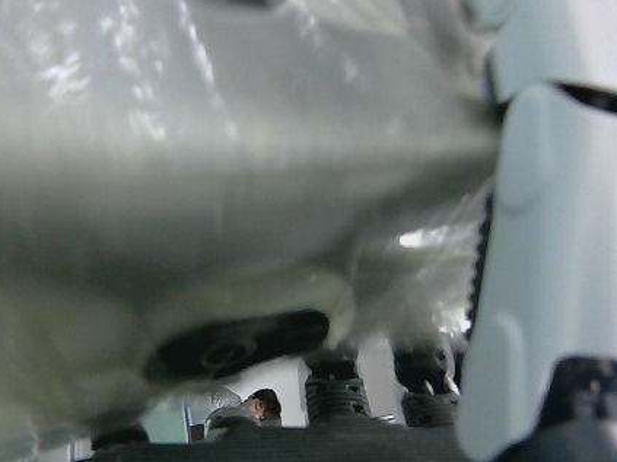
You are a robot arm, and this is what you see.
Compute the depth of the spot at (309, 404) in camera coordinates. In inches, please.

About 6.7 inches

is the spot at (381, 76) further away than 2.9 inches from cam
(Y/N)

Y

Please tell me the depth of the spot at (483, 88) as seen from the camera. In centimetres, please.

About 10.8 centimetres

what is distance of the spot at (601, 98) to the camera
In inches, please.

About 3.5 inches

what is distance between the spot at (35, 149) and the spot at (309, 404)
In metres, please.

About 0.107 metres

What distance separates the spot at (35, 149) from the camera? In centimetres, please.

About 8.7 centimetres

